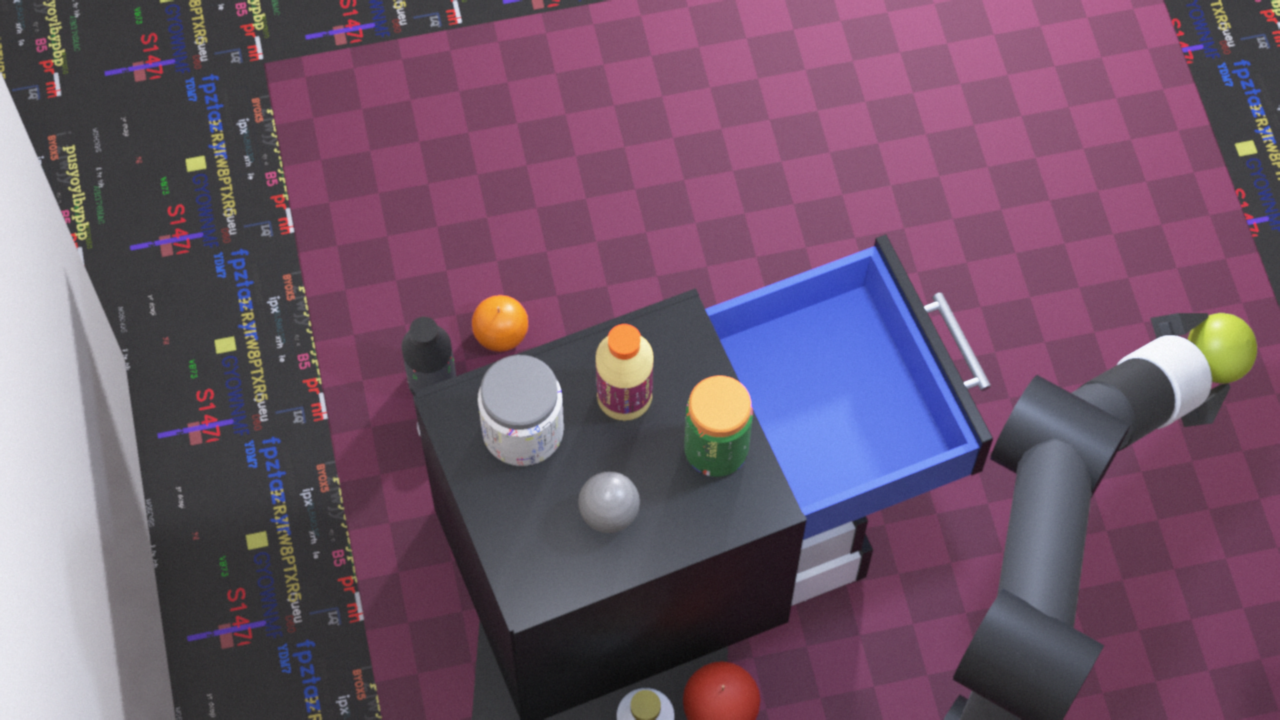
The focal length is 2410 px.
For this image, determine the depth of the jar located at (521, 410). 2.21 m
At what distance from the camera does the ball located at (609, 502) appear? 2.21 m
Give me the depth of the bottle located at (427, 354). 2.54 m
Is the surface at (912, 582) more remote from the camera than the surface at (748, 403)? Yes
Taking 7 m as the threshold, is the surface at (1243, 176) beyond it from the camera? No
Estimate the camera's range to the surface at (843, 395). 2.42 m
